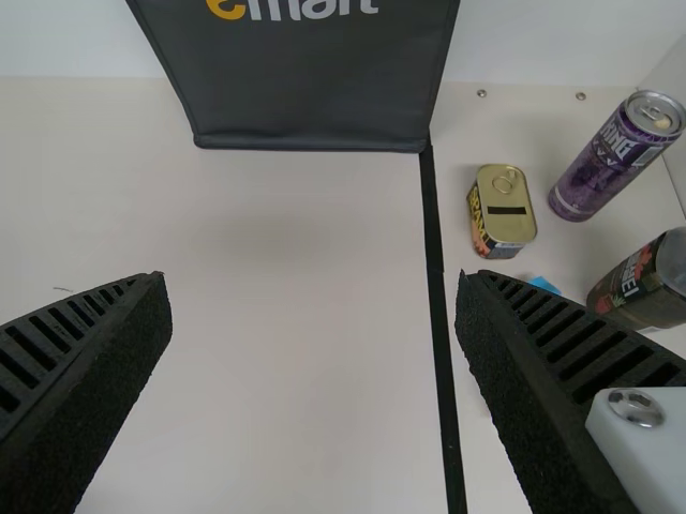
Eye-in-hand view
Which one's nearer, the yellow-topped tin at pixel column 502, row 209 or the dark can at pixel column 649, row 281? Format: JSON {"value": "dark can"}
